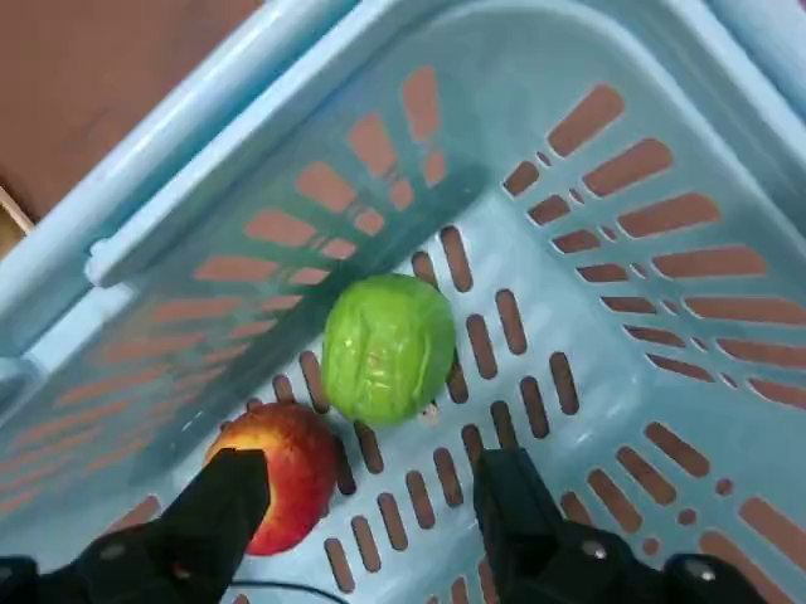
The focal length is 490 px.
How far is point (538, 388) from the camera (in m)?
0.28
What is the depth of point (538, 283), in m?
0.27
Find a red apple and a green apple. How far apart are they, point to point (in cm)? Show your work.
Red apple: pixel (287, 476), depth ~ 23.1 cm
Green apple: pixel (387, 350), depth ~ 21.1 cm
Offset across the image ~ 7.8 cm
Depth offset = 23.1 - 21.1 = 2.0 cm
Distance = sqrt(offset across the image**2 + depth offset**2) = sqrt(7.8**2 + 2.0**2) = 8.1 cm
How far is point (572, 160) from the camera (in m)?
0.17
